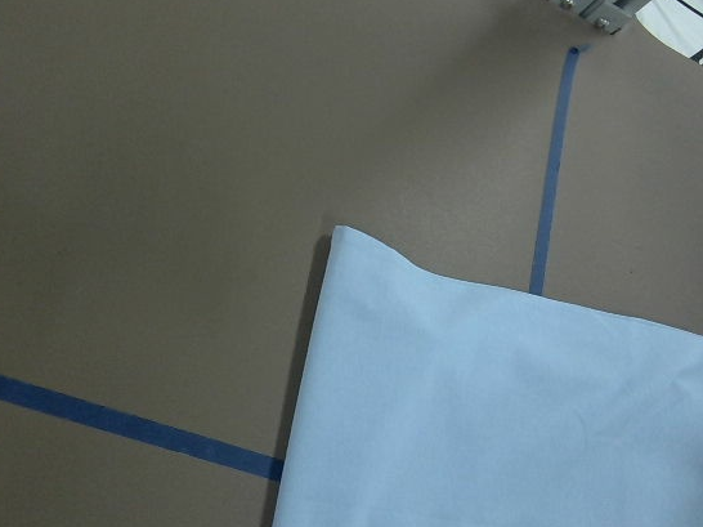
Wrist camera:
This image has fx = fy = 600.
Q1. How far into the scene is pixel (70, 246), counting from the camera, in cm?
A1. 28.4 centimetres

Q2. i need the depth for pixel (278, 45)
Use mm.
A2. 358 millimetres

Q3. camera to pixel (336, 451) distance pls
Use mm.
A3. 300 millimetres

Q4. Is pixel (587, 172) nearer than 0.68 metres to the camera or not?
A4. yes

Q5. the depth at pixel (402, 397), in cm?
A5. 32.3 centimetres

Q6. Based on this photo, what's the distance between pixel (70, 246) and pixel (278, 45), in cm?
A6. 17.0 centimetres

